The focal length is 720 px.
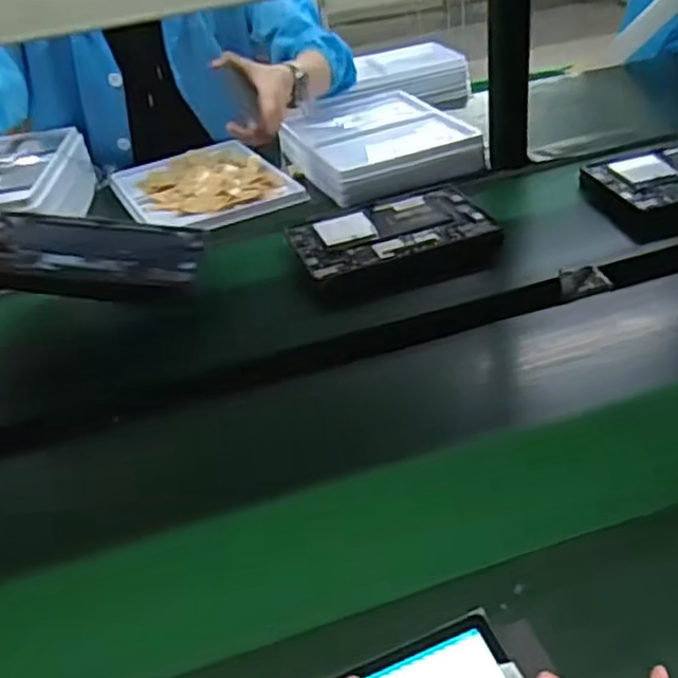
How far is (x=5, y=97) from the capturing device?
109.4 cm

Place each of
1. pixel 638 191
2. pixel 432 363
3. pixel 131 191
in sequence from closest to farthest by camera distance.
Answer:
pixel 432 363 → pixel 638 191 → pixel 131 191

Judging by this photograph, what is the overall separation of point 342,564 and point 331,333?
0.881ft

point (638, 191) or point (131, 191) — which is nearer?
point (638, 191)

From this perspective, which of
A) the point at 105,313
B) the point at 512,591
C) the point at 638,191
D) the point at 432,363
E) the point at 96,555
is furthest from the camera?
the point at 638,191

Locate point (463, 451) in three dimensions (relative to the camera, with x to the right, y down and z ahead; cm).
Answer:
(14.2, 12.8, 81.0)

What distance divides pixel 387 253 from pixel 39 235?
41.2 cm

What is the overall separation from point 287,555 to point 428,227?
0.449 metres

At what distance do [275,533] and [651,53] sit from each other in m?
1.382

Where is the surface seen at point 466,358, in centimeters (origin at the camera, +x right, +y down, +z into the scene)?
(15.6, 2.3, 87.4)

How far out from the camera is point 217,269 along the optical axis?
87.4 centimetres

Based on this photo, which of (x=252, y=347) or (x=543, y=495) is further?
(x=252, y=347)

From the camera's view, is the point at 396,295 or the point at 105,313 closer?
the point at 105,313

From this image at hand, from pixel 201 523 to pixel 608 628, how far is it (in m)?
0.442

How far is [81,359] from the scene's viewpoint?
0.768m

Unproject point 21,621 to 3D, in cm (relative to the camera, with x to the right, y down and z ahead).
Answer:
(-28.5, 25.4, 65.3)

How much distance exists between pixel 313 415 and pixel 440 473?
0.535ft

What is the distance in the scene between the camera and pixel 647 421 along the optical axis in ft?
2.268

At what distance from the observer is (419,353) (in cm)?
87.6

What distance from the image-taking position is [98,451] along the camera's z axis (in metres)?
0.756

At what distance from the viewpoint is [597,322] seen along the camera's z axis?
863mm

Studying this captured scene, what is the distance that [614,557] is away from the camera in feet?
1.716

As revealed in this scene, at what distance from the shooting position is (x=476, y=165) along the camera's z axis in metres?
1.104
